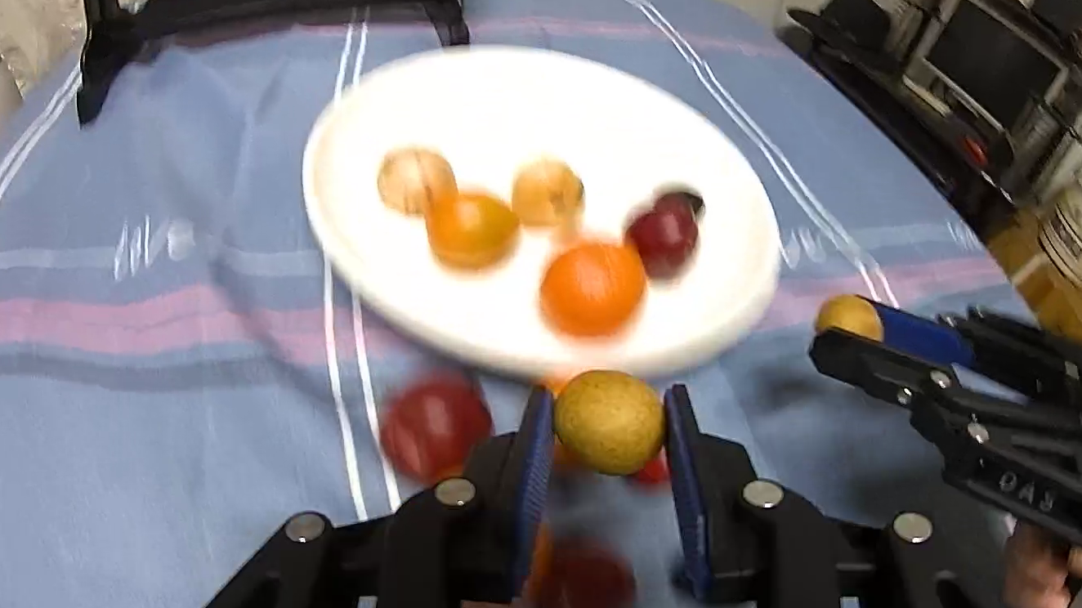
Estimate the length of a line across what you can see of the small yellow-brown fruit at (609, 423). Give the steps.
True size: about 2.5 cm
Edges: (609, 371), (609, 475)
Size in the image = 475 - 371 = 104 px
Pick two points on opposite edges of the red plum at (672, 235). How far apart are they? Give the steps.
True size: about 3.0 cm
Edges: (649, 209), (692, 256)
Size in the image = sqrt((692 - 649)^2 + (256 - 209)^2) = 64 px
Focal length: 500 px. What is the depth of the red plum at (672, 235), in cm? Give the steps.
Distance = focal length * true size / size in the image = 500 * 3.0 / 64 = 23.4 cm
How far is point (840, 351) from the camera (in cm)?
16.1
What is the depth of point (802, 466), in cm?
20.6
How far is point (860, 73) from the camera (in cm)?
109.2
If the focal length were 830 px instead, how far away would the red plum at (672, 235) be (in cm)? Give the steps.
Distance = focal length * true size / size in the image = 830 * 3.0 / 64 = 38.9 cm
